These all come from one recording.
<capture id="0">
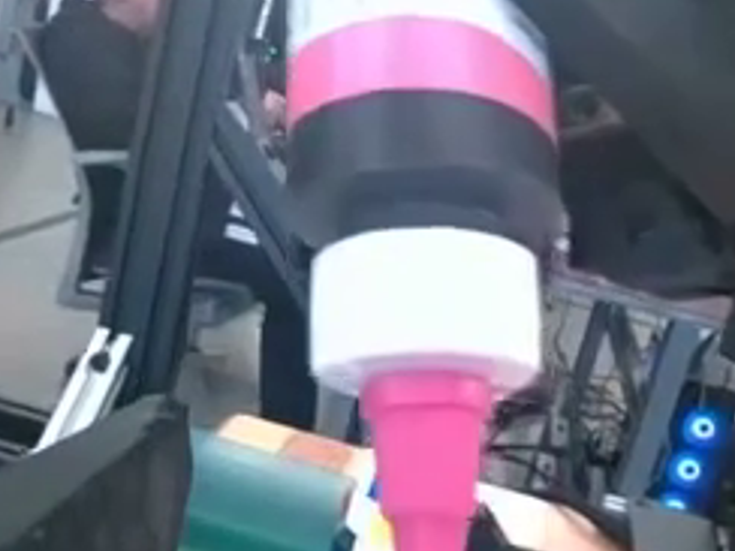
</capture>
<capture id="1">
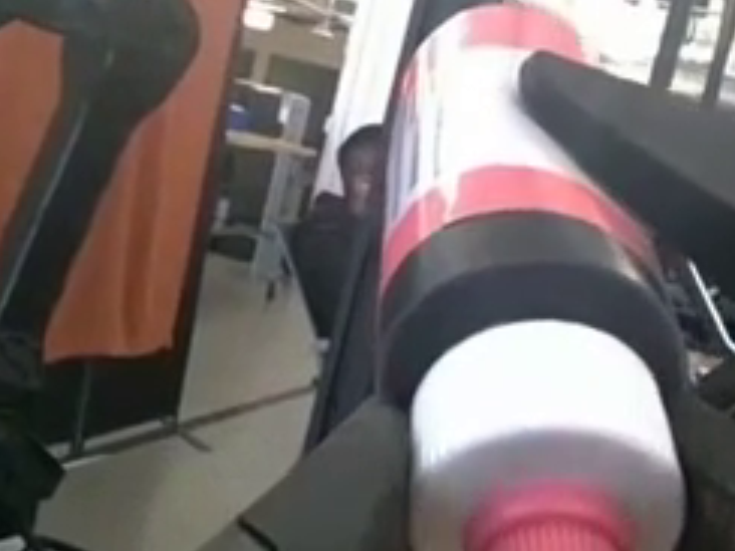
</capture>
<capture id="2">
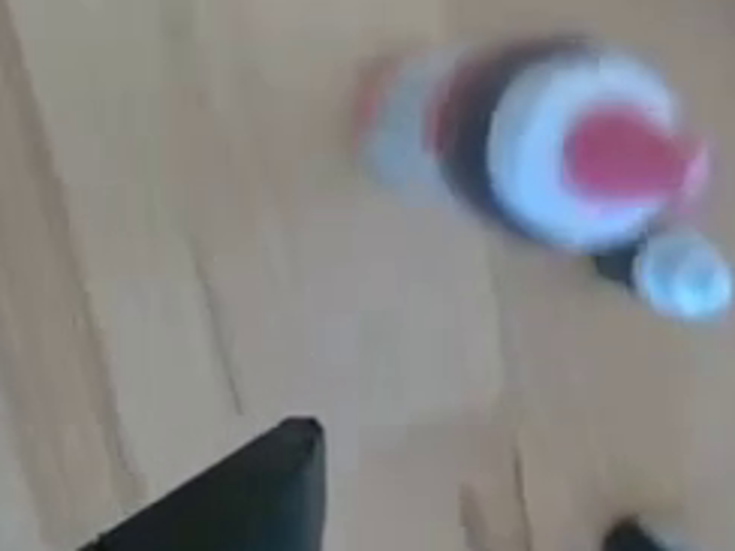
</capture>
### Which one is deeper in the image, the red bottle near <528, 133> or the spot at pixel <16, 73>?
the spot at pixel <16, 73>

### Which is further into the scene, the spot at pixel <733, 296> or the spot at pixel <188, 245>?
the spot at pixel <733, 296>

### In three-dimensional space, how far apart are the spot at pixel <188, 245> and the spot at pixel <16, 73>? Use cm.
about 5.1 cm

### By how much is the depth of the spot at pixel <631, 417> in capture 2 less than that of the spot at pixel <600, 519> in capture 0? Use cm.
38.2 cm

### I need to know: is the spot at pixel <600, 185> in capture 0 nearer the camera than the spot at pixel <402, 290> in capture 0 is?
nope

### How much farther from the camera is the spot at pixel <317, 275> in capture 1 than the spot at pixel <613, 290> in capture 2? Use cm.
217.3 cm

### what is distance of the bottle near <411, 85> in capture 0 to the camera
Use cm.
about 10.8 cm

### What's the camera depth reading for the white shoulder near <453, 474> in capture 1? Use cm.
about 8.8 cm

